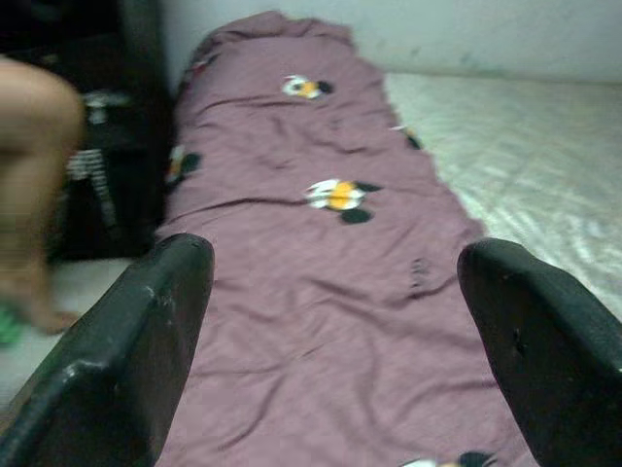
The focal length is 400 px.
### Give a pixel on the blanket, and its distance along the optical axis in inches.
(329, 244), 23 inches

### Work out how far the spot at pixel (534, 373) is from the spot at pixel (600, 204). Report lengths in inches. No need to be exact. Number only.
35

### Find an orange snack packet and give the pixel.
Not in the image

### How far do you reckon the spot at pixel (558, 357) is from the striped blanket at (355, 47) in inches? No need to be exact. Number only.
Striped blanket not visible

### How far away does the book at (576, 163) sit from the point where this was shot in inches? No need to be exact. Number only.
No book in this image

